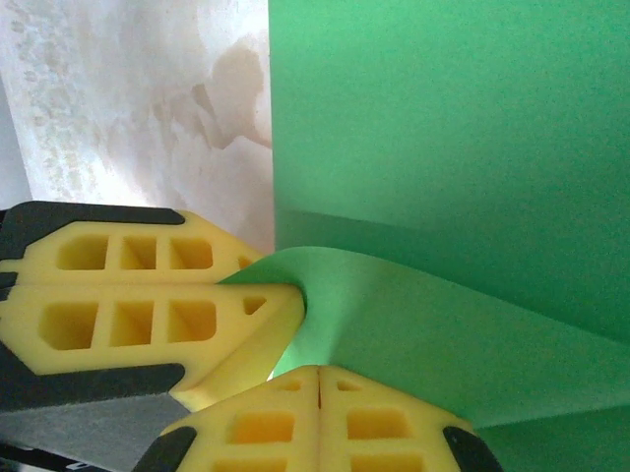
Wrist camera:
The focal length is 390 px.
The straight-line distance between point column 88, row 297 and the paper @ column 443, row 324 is 2.9 inches.
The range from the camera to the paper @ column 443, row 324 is 2.7 inches.
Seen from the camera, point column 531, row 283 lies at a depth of 2.4 inches.
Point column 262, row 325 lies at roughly 3.5 inches from the camera.
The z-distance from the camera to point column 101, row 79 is 7.6 inches.
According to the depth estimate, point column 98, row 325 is 3.1 inches from the camera.
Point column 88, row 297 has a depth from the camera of 3.2 inches.
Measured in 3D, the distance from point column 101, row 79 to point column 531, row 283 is 8.3 inches.
